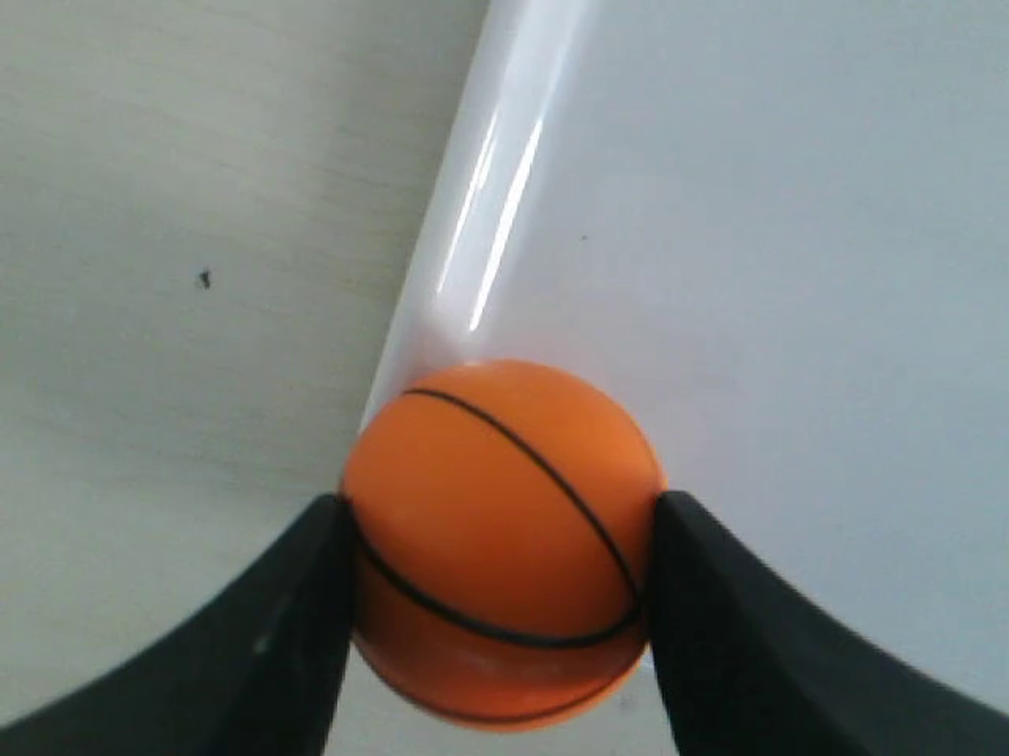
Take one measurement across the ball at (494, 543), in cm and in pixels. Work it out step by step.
Actual span: about 4.2 cm
Opposite edges: (358, 526), (647, 563)
Span in pixels = sqrt((647 - 358)^2 + (563 - 526)^2) = 291 px
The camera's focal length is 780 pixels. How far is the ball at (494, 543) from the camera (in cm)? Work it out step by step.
Depth = focal length * actual span / span in pixels = 780 * 4.2 / 291 = 11.3 cm
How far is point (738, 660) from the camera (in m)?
0.081
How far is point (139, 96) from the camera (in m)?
0.147
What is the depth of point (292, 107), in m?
0.148
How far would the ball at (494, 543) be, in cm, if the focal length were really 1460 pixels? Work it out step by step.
Depth = focal length * actual span / span in pixels = 1460 * 4.2 / 291 = 21.1 cm
